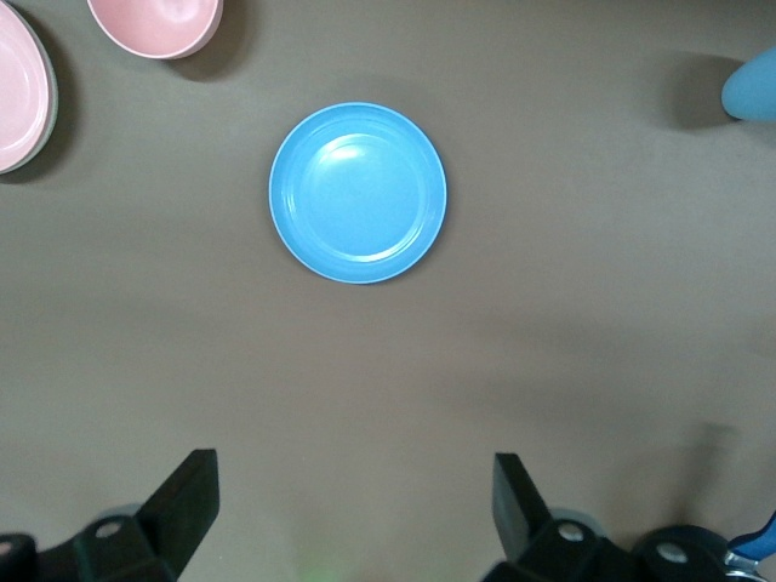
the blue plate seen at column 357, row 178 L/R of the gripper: left
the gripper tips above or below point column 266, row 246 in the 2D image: below
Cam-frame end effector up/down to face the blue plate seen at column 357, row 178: up
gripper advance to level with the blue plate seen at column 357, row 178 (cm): 39.1
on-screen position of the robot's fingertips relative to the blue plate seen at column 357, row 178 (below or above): below
